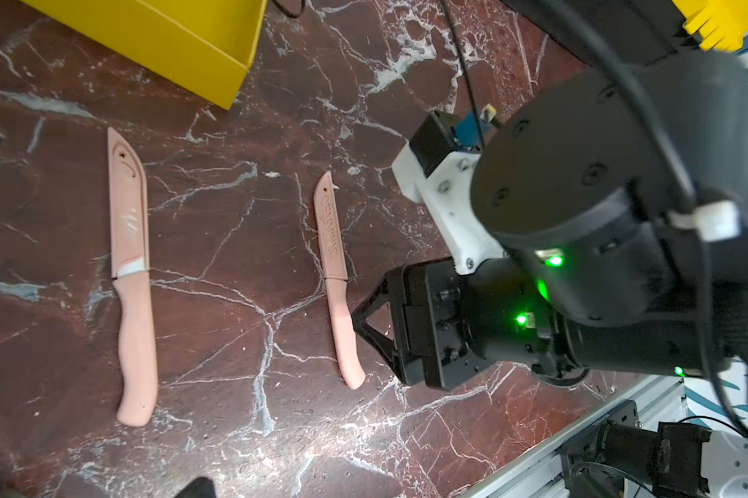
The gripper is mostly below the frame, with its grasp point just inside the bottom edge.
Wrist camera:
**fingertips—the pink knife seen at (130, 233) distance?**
Approximately 22.2cm.

